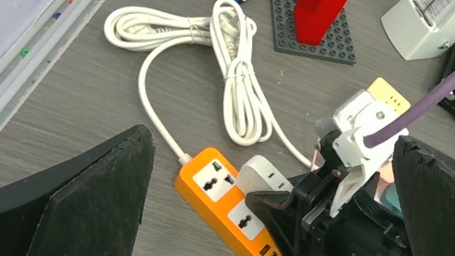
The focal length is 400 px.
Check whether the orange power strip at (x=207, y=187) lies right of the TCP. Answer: no
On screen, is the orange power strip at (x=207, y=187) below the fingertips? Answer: Yes.
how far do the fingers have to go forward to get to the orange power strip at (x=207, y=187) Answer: 10.2 centimetres or so.
